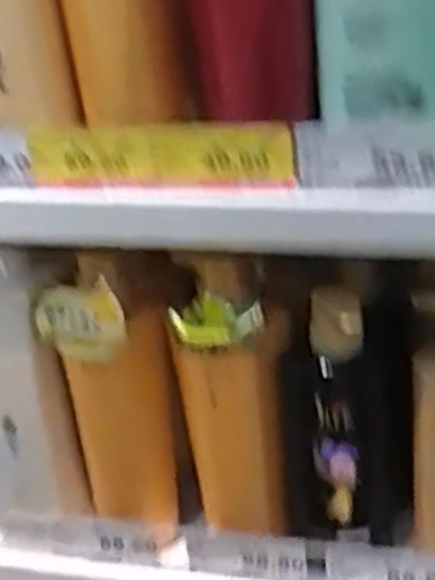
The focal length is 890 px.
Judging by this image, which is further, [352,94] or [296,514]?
[296,514]

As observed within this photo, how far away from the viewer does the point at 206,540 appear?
67.5 cm

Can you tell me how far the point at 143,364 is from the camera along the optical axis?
65.4 centimetres

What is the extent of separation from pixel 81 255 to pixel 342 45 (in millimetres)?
240

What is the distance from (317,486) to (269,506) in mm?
42

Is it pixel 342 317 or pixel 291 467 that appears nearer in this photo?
pixel 342 317

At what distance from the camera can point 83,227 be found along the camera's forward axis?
579 mm

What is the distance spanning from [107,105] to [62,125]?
3.2 cm

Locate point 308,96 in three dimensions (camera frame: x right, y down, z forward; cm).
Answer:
(5.4, -11.6, 52.6)

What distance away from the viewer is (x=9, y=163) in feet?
1.919

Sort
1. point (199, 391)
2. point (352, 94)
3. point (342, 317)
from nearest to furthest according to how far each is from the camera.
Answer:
1. point (352, 94)
2. point (342, 317)
3. point (199, 391)

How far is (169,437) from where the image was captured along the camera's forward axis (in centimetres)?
67.3

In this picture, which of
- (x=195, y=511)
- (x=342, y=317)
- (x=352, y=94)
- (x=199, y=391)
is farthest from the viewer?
(x=195, y=511)

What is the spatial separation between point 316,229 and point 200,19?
142mm

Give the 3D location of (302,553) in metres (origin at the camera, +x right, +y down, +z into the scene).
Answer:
(0.062, 0.191, 0.651)

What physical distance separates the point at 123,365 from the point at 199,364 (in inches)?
2.84

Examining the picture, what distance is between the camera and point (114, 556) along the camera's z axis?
27.65 inches

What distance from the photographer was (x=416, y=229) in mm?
493

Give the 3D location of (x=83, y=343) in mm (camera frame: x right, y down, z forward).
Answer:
(-92, 37, 626)

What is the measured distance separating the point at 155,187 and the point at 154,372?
16.2 cm

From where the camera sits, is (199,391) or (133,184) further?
(199,391)

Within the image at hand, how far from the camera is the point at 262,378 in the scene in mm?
609

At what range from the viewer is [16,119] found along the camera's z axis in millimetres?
575
